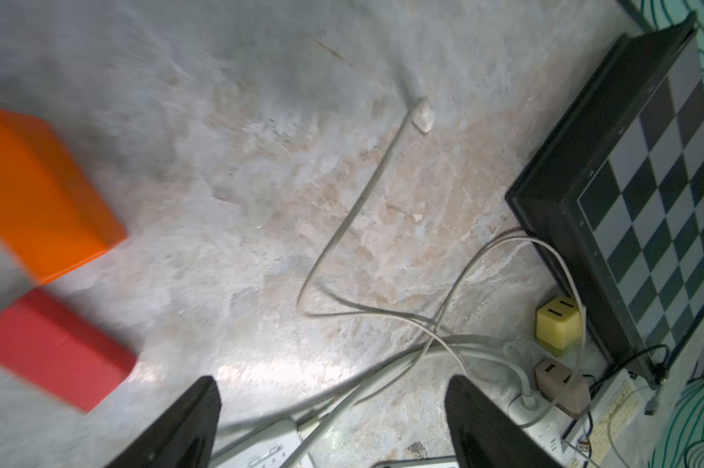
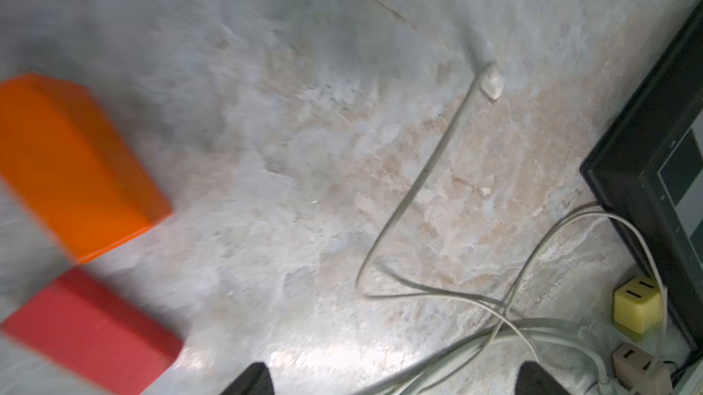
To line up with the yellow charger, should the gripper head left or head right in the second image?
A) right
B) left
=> A) right
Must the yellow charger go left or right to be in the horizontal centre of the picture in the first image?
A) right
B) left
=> B) left
